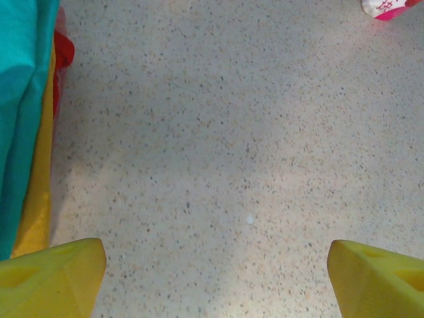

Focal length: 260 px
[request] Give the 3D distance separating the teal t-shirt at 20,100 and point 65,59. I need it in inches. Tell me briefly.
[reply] Best guess: 2.4in.
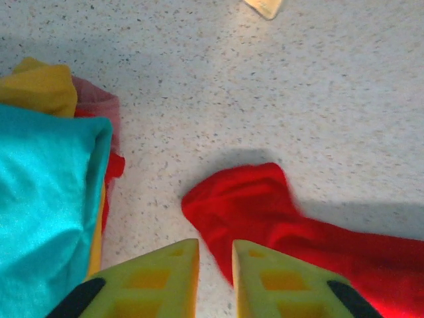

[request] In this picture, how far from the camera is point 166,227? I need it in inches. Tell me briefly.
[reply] The depth is 9.0in.
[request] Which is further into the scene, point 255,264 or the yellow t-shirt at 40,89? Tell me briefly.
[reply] The yellow t-shirt at 40,89, by depth.
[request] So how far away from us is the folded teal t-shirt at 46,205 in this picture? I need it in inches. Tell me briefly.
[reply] I'd say 5.1in.
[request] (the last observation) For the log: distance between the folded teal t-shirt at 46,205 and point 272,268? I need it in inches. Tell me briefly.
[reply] It comes to 4.6in.
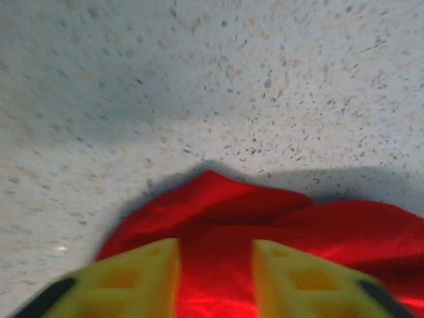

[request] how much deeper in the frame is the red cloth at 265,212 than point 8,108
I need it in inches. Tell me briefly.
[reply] Depth difference is 1.4in.
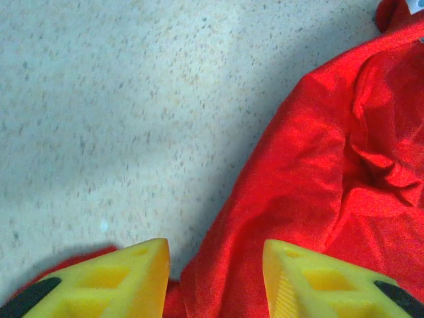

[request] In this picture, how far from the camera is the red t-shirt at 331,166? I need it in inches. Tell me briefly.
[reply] Estimated at 8.2in.
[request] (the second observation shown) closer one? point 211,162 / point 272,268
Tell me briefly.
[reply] point 272,268
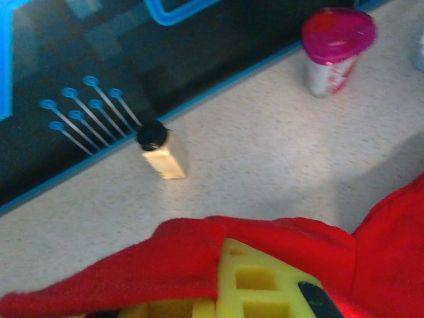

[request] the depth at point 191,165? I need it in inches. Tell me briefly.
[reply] 16.7in from the camera.
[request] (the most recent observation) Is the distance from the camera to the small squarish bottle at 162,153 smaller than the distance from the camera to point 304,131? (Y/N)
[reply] Y
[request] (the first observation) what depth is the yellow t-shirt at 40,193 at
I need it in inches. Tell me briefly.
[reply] Depth: 6.2in.
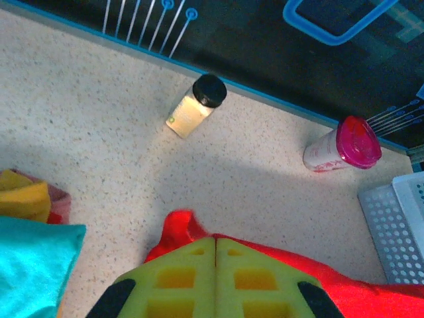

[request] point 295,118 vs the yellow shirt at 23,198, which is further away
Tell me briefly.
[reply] Point 295,118 is the more distant one.
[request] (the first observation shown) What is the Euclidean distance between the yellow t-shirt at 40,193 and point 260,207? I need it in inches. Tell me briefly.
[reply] Straight line: 7.4in.
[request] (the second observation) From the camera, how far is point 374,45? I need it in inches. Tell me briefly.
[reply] 11.2in.
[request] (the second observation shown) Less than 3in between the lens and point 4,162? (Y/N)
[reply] N
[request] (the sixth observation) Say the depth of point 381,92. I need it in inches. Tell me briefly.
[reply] Estimated at 21.1in.
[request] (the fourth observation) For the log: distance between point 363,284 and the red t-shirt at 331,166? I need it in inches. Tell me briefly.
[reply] It's about 6.3in.
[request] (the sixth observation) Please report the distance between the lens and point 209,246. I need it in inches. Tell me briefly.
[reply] Around 3.2in.
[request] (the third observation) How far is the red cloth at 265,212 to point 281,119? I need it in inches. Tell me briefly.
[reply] It comes to 2.2in.
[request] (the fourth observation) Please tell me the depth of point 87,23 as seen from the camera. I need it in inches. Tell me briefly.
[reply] About 9.2in from the camera.
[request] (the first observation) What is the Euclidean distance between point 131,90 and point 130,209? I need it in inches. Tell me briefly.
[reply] About 4.4in apart.
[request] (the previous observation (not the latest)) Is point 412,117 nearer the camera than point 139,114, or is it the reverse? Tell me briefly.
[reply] Point 412,117 is nearer the lens.
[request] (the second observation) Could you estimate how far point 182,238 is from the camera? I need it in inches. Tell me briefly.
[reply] It's roughly 9.1in from the lens.
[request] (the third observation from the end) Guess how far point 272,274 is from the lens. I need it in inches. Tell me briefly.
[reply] Around 3.2in.
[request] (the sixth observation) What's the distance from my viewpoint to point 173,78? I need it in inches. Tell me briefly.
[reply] Around 16.9in.
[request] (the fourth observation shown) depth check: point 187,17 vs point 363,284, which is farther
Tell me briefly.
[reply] Point 187,17 is deeper.
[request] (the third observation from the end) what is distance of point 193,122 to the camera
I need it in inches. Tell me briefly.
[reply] Estimated at 9.5in.
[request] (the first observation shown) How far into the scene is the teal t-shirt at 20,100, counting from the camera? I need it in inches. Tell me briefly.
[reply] I'd estimate 5.7in.
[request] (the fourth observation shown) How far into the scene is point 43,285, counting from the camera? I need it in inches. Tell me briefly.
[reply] Estimated at 2.4in.
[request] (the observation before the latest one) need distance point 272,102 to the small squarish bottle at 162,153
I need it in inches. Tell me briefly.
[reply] Roughly 8.7in in a straight line.
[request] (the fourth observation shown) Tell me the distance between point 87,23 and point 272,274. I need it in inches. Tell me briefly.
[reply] Looks like 10.2in.
